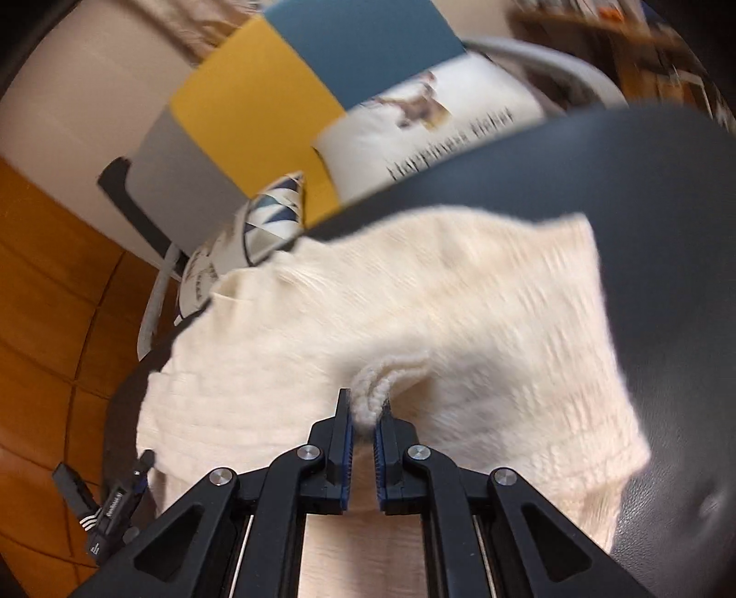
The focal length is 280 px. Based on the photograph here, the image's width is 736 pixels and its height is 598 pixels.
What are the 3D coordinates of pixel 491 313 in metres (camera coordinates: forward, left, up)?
(0.138, -0.068, 0.004)

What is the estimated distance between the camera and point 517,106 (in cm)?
35.0

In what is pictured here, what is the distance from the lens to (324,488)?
0.07m

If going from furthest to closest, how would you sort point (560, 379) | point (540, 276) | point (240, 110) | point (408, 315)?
point (240, 110)
point (408, 315)
point (540, 276)
point (560, 379)

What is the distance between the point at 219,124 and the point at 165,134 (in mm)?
203

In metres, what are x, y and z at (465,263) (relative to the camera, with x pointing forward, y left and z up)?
(0.161, -0.062, 0.034)

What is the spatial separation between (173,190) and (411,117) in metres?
0.74

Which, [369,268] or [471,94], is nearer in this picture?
[369,268]

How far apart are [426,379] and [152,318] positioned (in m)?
0.87

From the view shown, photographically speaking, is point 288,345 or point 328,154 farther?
point 328,154

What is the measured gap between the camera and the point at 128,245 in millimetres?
1086

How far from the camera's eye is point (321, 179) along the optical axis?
71.4cm

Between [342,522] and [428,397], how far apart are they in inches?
3.53

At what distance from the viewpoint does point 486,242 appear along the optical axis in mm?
157

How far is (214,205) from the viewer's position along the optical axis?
2.463ft

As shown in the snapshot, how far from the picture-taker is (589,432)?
82 mm

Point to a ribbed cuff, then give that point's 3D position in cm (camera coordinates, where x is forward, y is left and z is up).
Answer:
[370,391], at (11.6, -0.4, -2.9)

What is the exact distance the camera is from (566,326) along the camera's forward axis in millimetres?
108
